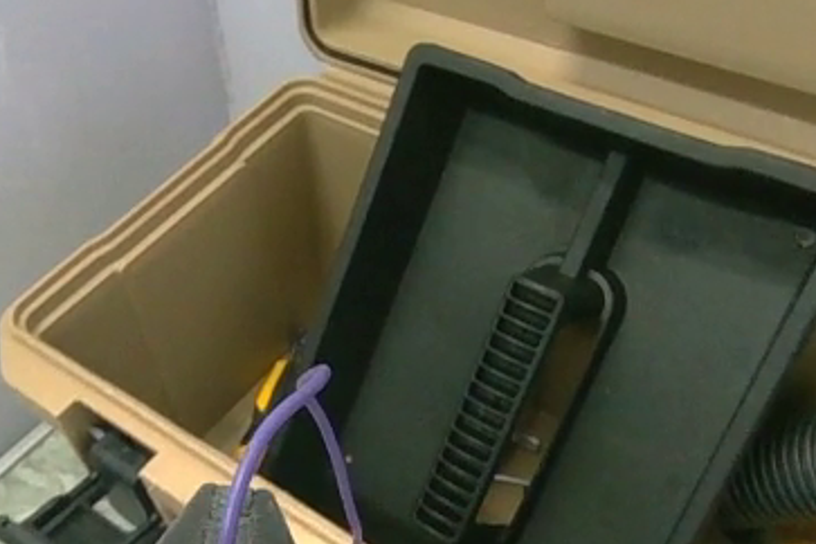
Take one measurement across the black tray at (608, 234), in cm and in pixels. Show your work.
Physical span ≈ 19.7 cm
Opposite edges: (336, 286), (750, 438)
Span in the image = √((750 - 336)² + (438 - 286)²) = 441 px
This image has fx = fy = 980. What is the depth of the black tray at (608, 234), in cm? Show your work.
Depth = focal length · physical span / span in the image = 980 · 19.7 / 441 = 43.8 cm
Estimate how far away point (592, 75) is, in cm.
46.3
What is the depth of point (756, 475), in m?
0.412
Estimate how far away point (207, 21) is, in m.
0.640
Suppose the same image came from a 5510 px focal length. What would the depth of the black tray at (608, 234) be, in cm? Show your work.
Depth = focal length · physical span / span in the image = 5510 · 19.7 / 441 = 246.1 cm
